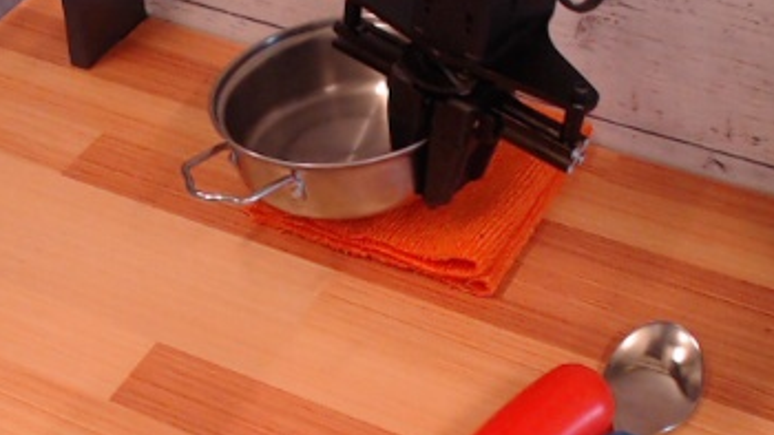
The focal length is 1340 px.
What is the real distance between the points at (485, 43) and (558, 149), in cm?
4.3
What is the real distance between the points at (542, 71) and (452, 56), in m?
0.030
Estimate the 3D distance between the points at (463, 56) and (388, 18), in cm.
3.2
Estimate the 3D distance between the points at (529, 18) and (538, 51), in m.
0.013
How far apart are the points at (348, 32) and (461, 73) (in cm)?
4.3
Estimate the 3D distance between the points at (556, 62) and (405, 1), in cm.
5.6
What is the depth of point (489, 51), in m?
0.434
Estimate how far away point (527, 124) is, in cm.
44.5
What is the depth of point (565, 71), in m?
0.436
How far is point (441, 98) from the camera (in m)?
0.459
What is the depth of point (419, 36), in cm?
44.0
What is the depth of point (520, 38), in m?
0.445
